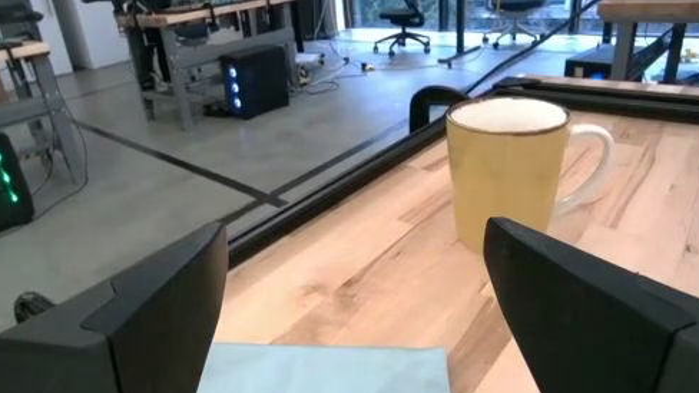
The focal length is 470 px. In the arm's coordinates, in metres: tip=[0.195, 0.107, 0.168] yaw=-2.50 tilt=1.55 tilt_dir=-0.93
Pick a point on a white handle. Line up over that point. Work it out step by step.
White handle: at (585, 131)
Going straight down, the gripper lands: below the image
Gap right in the image ≈ 0.207 m
Gap up in the image ≈ 0.262 m
Image right, in the arm's axes = (cos(yaw), sin(yaw)) = (cos(-2.50), sin(-2.50)) = (-0.801, -0.598)
Image up, in the arm's axes = (-sin(yaw), cos(yaw)) = (0.598, -0.801)
Move = gap right × image right + gap up × image up = 0.207 × (-0.801, -0.598) + 0.262 × (0.598, -0.801) = (-0.009, -0.334) m
Goal = tip + move = (0.195, 0.107) + (-0.009, -0.334) = (0.186, -0.227) m
Length of the move = √((-0.009)² + (-0.334)²) = 0.334 m
Already lined up (within 0.02 m)? 0.334 ≥ 0.02, so no
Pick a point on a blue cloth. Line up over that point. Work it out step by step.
Blue cloth: at (264, 377)
Going straight down, the gripper lands: below the image
Gap right in the image ≈ -0.054 m
Gap up in the image ≈ 0.134 m
Image right, in the arm's axes = (cos(yaw), sin(yaw)) = (cos(-2.50), sin(-2.50)) = (-0.801, -0.598)
Image up, in the arm's axes = (-sin(yaw), cos(yaw)) = (0.598, -0.801)
Move = gap right × image right + gap up × image up = -0.054 × (-0.801, -0.598) + 0.134 × (0.598, -0.801) = (0.123, -0.075) m
Goal = tip + move = (0.195, 0.107) + (0.123, -0.075) = (0.318, 0.032) m
Length of the move = √(0.123² + (-0.075)²) = 0.144 m
Already lined up (within 0.02 m)? 0.144 ≥ 0.02, so no
